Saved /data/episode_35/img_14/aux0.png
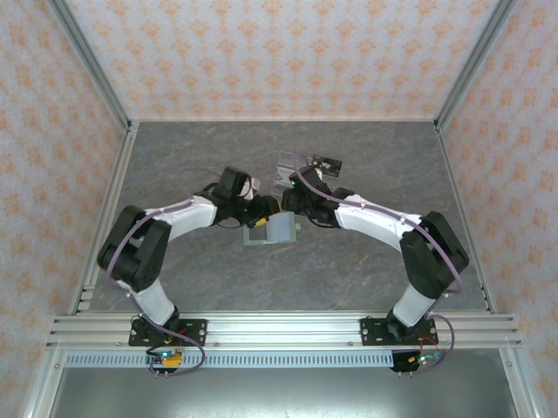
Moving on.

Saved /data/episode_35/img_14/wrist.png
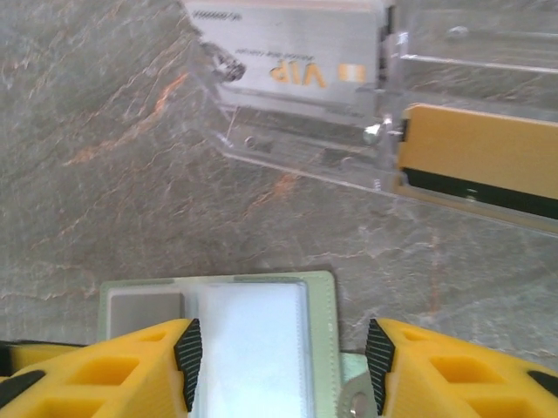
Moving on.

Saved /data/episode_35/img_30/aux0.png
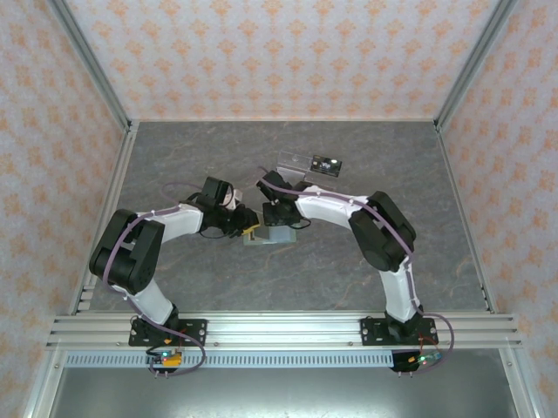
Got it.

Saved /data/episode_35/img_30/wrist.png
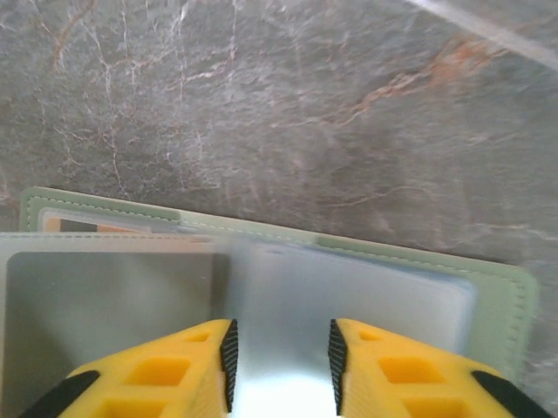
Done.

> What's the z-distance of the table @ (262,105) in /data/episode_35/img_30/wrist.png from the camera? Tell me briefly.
It's 10.1cm away.
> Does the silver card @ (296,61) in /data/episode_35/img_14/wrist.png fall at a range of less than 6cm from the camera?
no
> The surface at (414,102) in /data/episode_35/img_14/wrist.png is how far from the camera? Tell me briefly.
The depth is 17.9cm.
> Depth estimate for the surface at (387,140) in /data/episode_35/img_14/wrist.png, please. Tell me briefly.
Estimated at 18.1cm.
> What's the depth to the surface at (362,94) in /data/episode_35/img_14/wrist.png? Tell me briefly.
Approximately 15.0cm.
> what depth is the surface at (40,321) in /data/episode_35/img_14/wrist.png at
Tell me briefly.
It's roughly 24.9cm from the lens.
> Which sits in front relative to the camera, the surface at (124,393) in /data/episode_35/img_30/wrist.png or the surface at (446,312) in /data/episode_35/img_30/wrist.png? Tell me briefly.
The surface at (124,393) in /data/episode_35/img_30/wrist.png is closer.
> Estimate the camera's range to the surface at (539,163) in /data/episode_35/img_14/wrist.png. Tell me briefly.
12.2cm, roughly.
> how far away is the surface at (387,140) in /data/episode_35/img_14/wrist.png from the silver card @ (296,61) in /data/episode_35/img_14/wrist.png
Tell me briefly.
That's roughly 6.5cm.
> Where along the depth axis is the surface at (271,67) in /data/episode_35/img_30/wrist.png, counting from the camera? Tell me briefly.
The surface at (271,67) in /data/episode_35/img_30/wrist.png sits about 9.9cm away.
